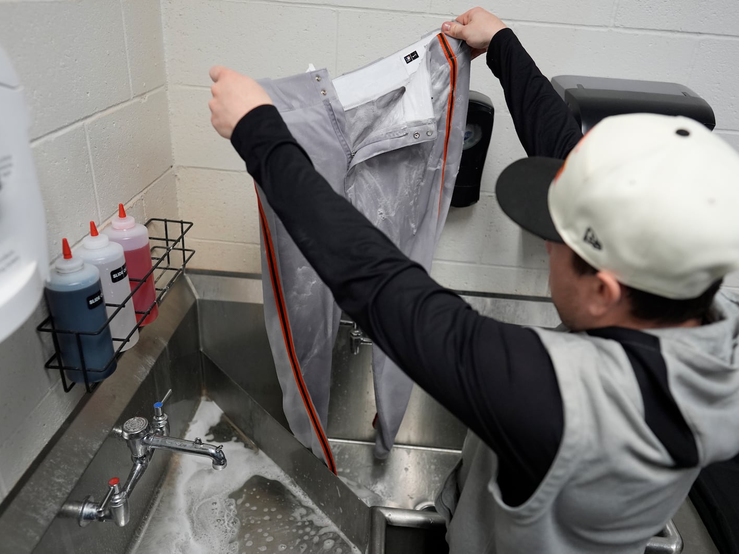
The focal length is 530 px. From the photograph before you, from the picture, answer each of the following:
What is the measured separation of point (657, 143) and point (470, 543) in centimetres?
61

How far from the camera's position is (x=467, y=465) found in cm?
92

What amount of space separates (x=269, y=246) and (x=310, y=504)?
1.74ft

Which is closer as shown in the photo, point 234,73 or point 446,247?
point 234,73

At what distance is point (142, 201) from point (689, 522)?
4.50ft

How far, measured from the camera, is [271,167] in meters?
0.65

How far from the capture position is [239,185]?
1359mm

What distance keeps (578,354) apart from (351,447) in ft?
3.54

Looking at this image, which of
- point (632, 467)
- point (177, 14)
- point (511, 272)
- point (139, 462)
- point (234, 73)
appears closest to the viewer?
point (632, 467)

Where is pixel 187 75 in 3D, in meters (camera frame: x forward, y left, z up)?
(1.24, 0.42, 0.47)

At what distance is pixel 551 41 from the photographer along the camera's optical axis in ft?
3.88

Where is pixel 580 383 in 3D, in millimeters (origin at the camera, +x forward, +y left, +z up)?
(553, -219, -111)

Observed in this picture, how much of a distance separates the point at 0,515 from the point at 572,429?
75cm

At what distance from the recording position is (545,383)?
1.83ft

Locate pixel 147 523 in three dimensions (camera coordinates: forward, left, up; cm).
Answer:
(104, 43, -48)

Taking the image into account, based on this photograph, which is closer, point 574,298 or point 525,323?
point 574,298

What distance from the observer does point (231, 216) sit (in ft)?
4.60

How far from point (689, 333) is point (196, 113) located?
1.14 metres

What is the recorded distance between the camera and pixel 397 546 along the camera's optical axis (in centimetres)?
99

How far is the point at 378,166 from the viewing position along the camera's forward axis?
105cm

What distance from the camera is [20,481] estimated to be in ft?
2.57

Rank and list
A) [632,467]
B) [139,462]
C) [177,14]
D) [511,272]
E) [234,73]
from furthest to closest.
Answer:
[511,272], [177,14], [139,462], [234,73], [632,467]

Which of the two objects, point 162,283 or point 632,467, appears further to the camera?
point 162,283
